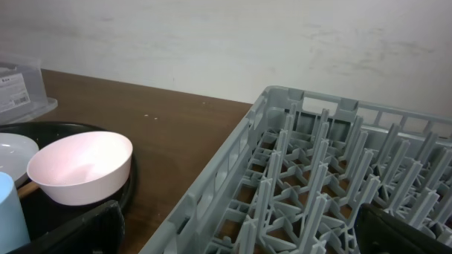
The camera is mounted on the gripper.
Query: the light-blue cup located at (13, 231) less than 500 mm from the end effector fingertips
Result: yes
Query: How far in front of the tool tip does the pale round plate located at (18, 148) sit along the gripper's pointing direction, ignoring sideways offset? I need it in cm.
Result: about 25.6 cm
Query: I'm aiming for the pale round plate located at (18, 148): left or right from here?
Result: left
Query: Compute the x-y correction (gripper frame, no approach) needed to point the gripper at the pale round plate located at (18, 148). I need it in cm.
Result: left by 34.6 cm, down by 11.8 cm
